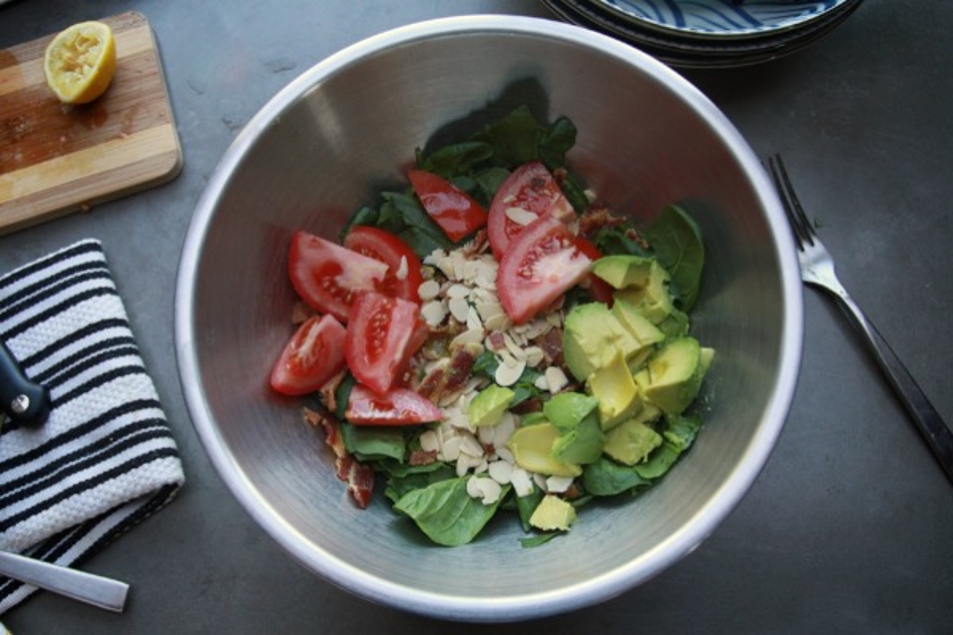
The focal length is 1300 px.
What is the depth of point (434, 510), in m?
0.625
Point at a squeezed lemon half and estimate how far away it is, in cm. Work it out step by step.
Position in the image: (81, 62)
Endpoints: (61, 100), (100, 23)
Apparent size = sqrt((100 - 61)^2 + (100 - 23)^2) = 86 px
Real size ≈ 4.9 cm
Depth = focal length * real size / apparent size = 1300 * 4.9 / 86 = 74.1 cm
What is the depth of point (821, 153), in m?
0.734
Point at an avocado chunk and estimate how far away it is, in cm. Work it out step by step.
Position in the image: (594, 338)
Endpoints: (563, 354), (623, 326)
Apparent size = sqrt((623 - 563)^2 + (354 - 326)^2) = 66 px
Real size ≈ 3.2 cm
Depth = focal length * real size / apparent size = 1300 * 3.2 / 66 = 63.0 cm
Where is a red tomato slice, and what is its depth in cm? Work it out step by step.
Position in the image: (539, 267)
Endpoints: (507, 313), (567, 226)
Apparent size = sqrt((567 - 507)^2 + (313 - 226)^2) = 106 px
Real size ≈ 5.3 cm
Depth = focal length * real size / apparent size = 1300 * 5.3 / 106 = 65.0 cm
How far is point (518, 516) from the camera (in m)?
0.650
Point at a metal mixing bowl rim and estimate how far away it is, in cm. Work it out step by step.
Position in the image: (528, 600)
Endpoints: (204, 196), (752, 477)
Apparent size = sqrt((752 - 204)^2 + (477 - 196)^2) = 616 px
Real size ≈ 27.4 cm
Depth = focal length * real size / apparent size = 1300 * 27.4 / 616 = 57.8 cm
